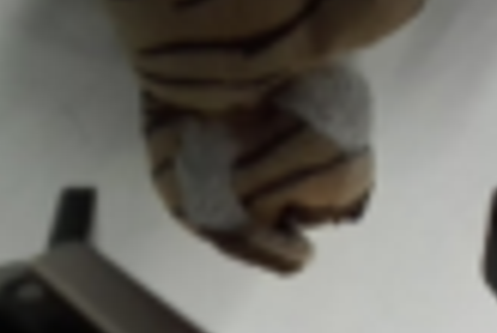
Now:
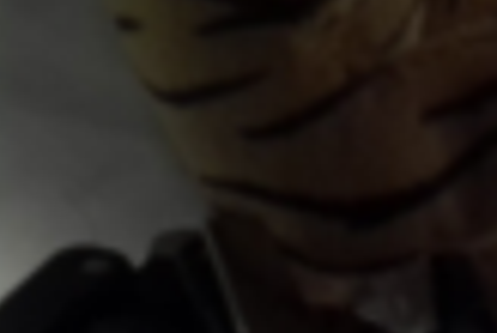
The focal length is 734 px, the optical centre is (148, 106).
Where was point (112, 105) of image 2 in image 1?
[91, 40]
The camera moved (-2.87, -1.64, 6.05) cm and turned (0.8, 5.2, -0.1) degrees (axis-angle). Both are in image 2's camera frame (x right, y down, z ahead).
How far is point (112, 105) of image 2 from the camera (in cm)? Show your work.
Same point in image 1: (91, 40)
Lens distortion: small
Corrected for the turn = (91, 40) rotated by (-0.8, -5.2, 0.1) degrees = (24, 49)
Parallax in x = 24 - 112 = -88 px
Pixels from centre = 24 - 148 = -124 px
Depth = (focal length · move right - pixels from centre · move ahead) / parallax = (734 · (-2.87) - (-124) · 6.05) / (-88) = (-2106.58 - (-750.2)) / (-88) = -1356.38 / (-88) = 15.4 cm
